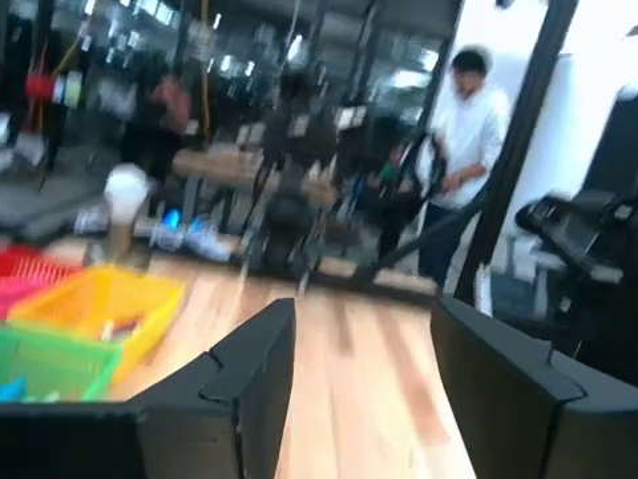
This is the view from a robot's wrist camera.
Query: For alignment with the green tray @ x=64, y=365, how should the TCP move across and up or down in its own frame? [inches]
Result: You'd move 9.4 in left and 6.7 in down.
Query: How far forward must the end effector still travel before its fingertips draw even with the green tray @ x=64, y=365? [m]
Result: 0.214 m along the approach axis.
